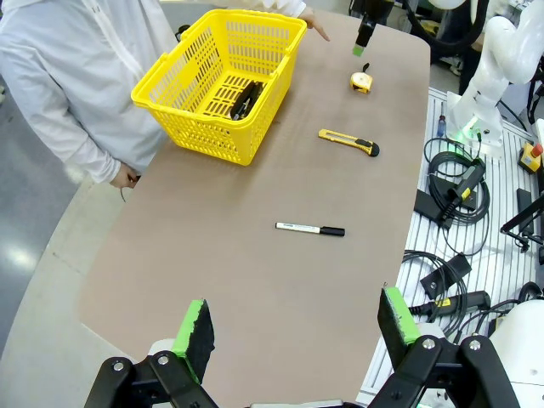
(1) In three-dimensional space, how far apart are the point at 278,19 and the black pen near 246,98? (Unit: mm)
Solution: Somewhere around 205 millimetres.
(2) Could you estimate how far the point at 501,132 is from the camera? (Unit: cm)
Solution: Estimated at 79 centimetres.
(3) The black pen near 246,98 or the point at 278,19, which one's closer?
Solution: the point at 278,19
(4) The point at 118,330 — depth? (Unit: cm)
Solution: The point at 118,330 sits about 53 centimetres away.
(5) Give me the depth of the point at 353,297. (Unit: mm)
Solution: It's 541 millimetres away.
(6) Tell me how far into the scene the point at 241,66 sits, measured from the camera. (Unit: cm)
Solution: The point at 241,66 sits about 77 centimetres away.
